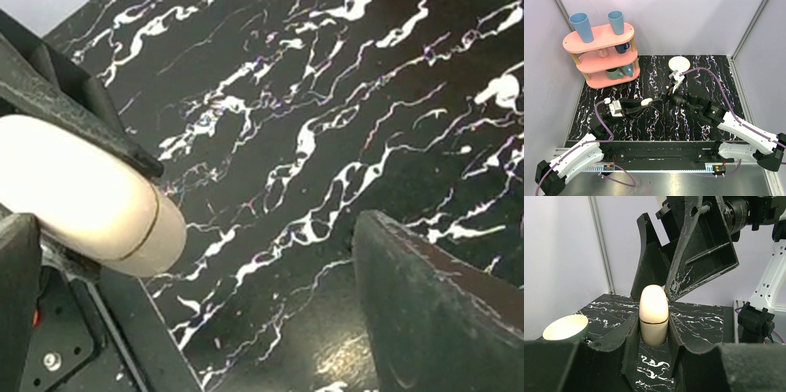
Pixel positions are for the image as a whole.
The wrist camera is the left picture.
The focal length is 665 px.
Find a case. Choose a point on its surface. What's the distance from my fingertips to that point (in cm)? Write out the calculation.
Where the fingertips would meet: pixel (193, 223), depth ≈ 14.9 cm
Case: pixel (75, 195), depth ≈ 14.9 cm
Ahead = object depth - fingertip depth = 14.9 - 14.9 = 0.0 cm
Right of the fingertips ≈ -2.6 cm
Down from the fingertips ≈ -0.6 cm
Distance = √(ahead² + right² + down²) = √(0.0² + (-2.6)² + (-0.6)²) = 2.7 cm
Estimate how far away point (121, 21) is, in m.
0.698
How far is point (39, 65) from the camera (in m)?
0.196
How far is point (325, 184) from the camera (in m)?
0.513
